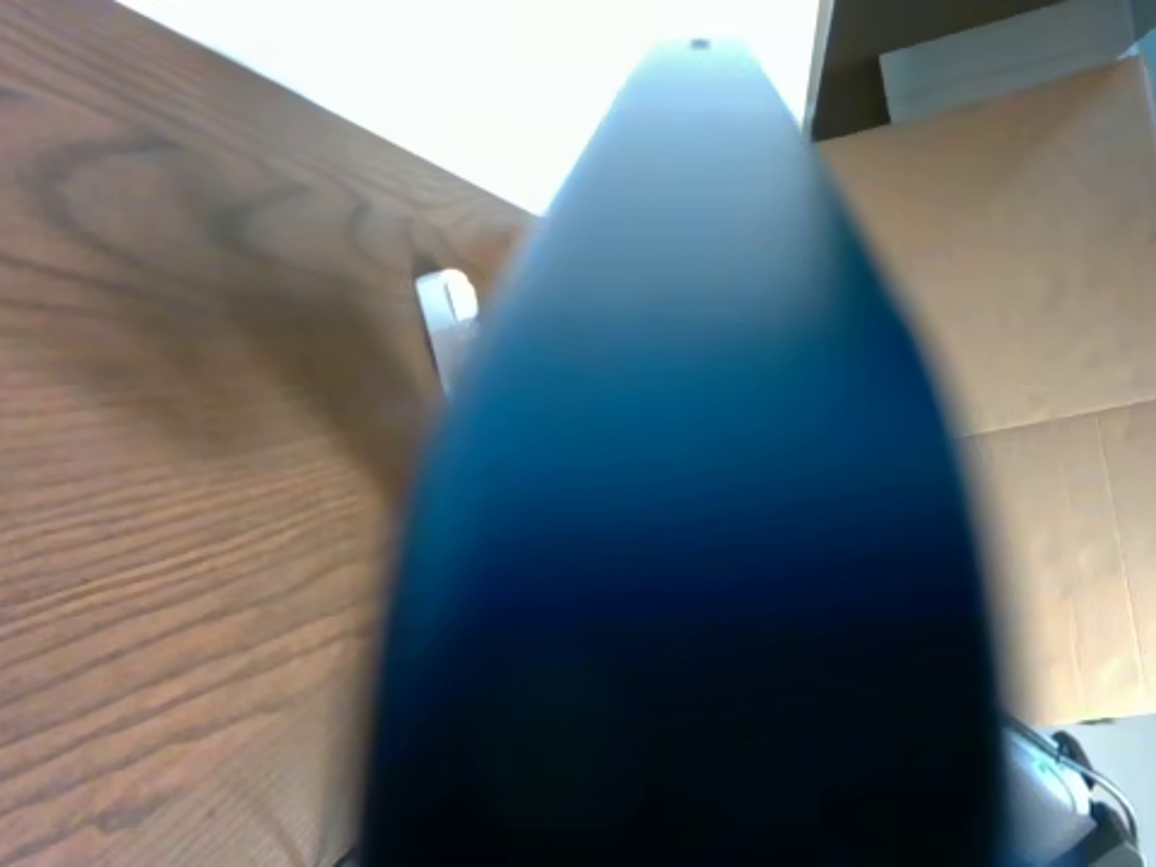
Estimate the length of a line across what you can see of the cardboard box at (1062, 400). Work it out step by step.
True size ≈ 79.3 cm
Edge pixels: (981, 105), (1148, 711)
Size in pixels = √((1148 - 981)² + (711 - 105)²) = 629 px
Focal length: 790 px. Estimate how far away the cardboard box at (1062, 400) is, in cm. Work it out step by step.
Depth = focal length × true size / size in pixels = 790 × 79.3 / 629 = 99.6 cm
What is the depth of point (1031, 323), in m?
0.962
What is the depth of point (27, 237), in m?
0.298
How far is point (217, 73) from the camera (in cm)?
43.7
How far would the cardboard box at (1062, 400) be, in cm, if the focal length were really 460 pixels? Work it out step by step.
Depth = focal length × true size / size in pixels = 460 × 79.3 / 629 = 58.0 cm
